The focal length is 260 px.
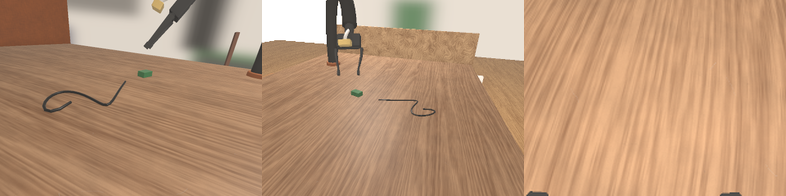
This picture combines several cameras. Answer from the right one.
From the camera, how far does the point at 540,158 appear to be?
0.220m

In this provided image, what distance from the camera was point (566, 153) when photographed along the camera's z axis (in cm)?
22.3

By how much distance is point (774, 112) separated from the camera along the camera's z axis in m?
0.243

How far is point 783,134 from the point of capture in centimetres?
23.1
